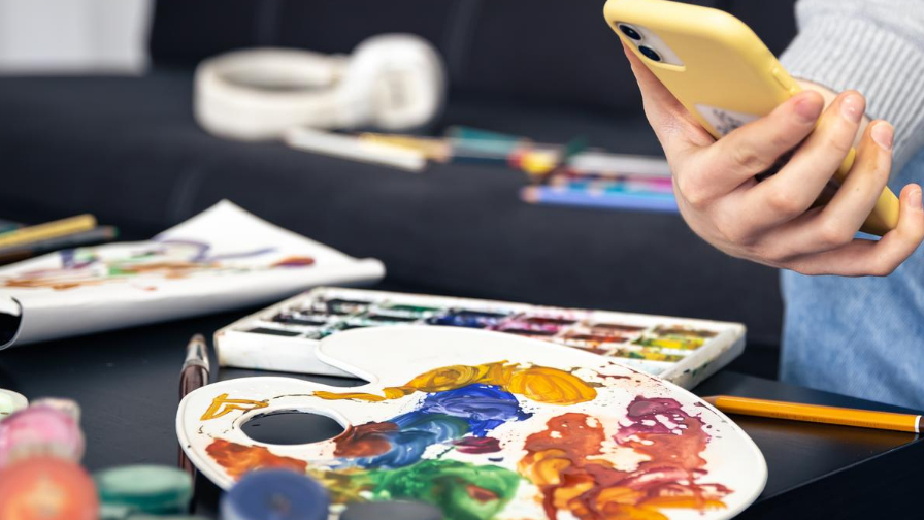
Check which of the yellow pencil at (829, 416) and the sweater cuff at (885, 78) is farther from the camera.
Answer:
The farther one is the sweater cuff.
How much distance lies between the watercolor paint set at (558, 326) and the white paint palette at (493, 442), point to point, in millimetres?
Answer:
Around 163 millimetres, point to point.
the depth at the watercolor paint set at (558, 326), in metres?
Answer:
I'd estimate 0.894 metres.
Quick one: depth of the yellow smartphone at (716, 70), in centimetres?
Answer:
It's about 79.0 centimetres away.
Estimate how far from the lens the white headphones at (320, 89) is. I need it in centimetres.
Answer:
Approximately 167.9 centimetres.
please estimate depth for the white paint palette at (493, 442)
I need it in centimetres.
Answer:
Looks like 73.4 centimetres.
